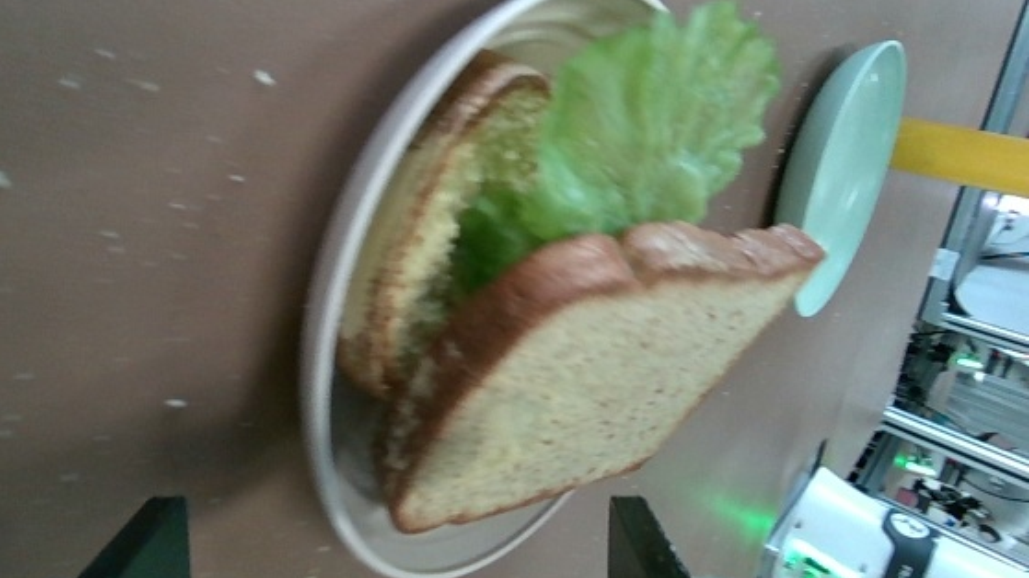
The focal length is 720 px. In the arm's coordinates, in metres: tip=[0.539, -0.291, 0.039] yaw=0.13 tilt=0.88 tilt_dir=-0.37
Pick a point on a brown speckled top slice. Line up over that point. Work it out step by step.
Brown speckled top slice: pixel (589, 363)
Spot straight below the gripper: (323, 452)
Gap right in the picture ≈ 0.056 m
Gap up in the picture ≈ 0.018 m
Picture right, in the arm's axes = (cos(yaw), sin(yaw)) = (cos(0.13), sin(0.13)) = (0.992, 0.130)
Picture up, in the arm's axes = (-sin(yaw), cos(yaw)) = (-0.130, 0.992)
Move = gap right × picture right + gap up × picture up = 0.056 × (0.992, 0.130) + 0.018 × (-0.130, 0.992) = (0.053, 0.025) m
Target = tip + move = (0.539, -0.291) + (0.053, 0.025) = (0.592, -0.266) m
Length of the move = √(0.053² + 0.025²) = 0.059 m
Lined up before moving (within 0.02 m)? 0.059 ≥ 0.02, so no
